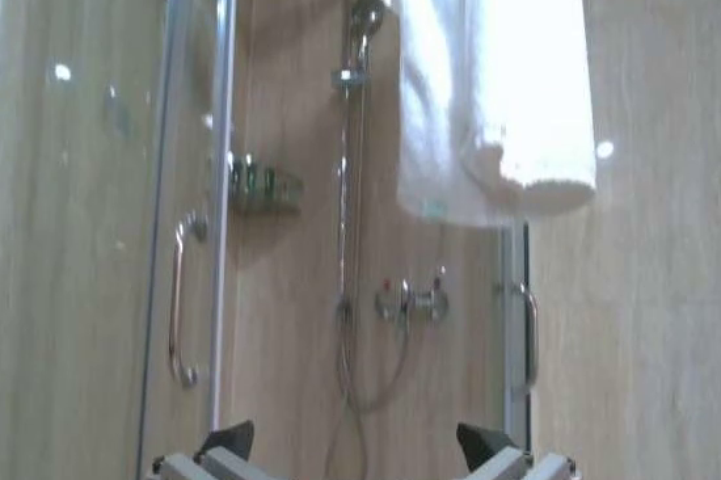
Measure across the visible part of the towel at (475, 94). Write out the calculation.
True size ≈ 22.0 cm
Endpoints: (400, 101), (588, 86)
Apparent size = √((588 − 400)² + (101 − 86)²) = 189 px
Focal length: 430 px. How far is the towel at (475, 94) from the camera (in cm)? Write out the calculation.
Depth = focal length × true size ÷ apparent size = 430 × 22.0 ÷ 189 = 50.1 cm
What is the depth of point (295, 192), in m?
1.309
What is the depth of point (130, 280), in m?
0.479
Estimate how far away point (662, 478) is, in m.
0.939
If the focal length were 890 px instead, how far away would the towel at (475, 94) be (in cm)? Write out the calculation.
Depth = focal length × true size ÷ apparent size = 890 × 22.0 ÷ 189 = 103.6 cm
